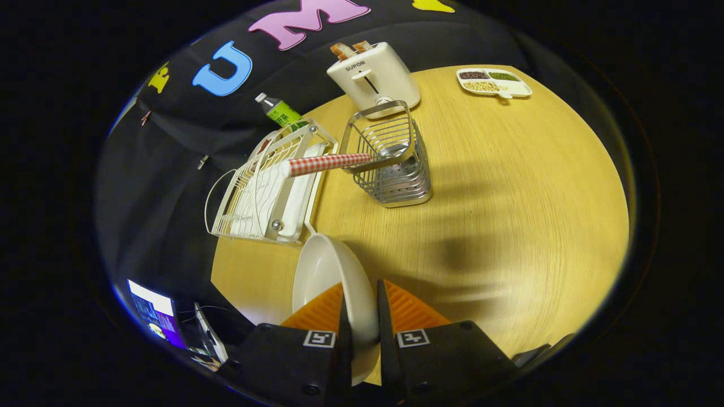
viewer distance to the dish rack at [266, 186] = 43.7 cm
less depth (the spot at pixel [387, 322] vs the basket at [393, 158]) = the spot at pixel [387, 322]
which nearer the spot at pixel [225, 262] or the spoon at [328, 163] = the spoon at [328, 163]
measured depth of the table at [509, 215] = 14.7 cm
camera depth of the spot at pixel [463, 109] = 24.3 cm
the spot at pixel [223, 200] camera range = 44.1 cm
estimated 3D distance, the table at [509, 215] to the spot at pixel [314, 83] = 72.1 cm
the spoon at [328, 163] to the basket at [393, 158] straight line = 5.4 cm
